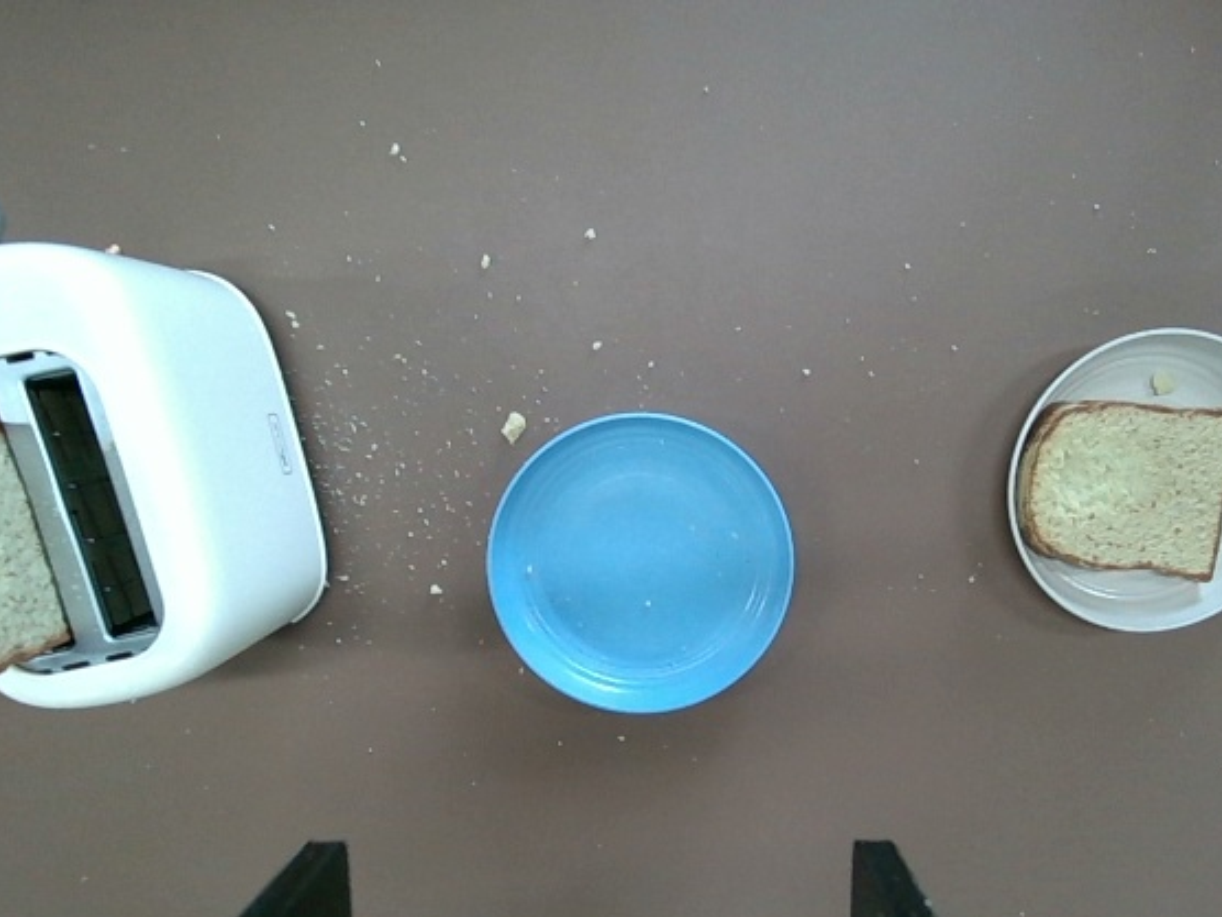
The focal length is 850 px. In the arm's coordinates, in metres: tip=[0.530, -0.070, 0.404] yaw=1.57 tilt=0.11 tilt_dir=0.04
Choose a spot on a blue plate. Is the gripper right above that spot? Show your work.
Blue plate: at (638, 537)
Spot straight below the gripper: (638, 510)
Error right in the picture ≈ -0.001 m
Error up in the picture ≈ -0.018 m
Picture right, in the arm's axes = (cos(yaw), sin(yaw)) = (cos(1.57), sin(1.57)) = (0.001, 1.000)
Picture up, in the arm's axes = (-sin(yaw), cos(yaw)) = (-1.000, 0.001)
Move = error right × picture right + error up × picture up = -0.001 × (0.001, 1.000) + (-0.018) × (-1.000, 0.001) = (0.018, -0.001) m
New position = tip + move = (0.530, -0.070) + (0.018, -0.001) = (0.548, -0.071) m
Length of the move = √(0.018² + (-0.001)²) = 0.018 m
Lined up (within 0.02 m)? 0.018 < 0.02, so yes
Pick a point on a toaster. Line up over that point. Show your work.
Toaster: at (126, 372)
Spot straight below the gripper: (638, 510)
Error right in the picture ≈ -0.234 m
Error up in the picture ≈ 0.096 m
Picture right, in the arm's axes = (cos(yaw), sin(yaw)) = (cos(1.57), sin(1.57)) = (0.001, 1.000)
Picture up, in the arm's axes = (-sin(yaw), cos(yaw)) = (-1.000, 0.001)
Move = error right × picture right + error up × picture up = -0.234 × (0.001, 1.000) + 0.096 × (-1.000, 0.001) = (-0.096, -0.234) m
New position = tip + move = (0.530, -0.070) + (-0.096, -0.234) = (0.434, -0.304) m
Length of the move = √((-0.096)² + (-0.234)²) = 0.253 m
Lined up before moving (within 0.02 m)? 0.253 ≥ 0.02, so no
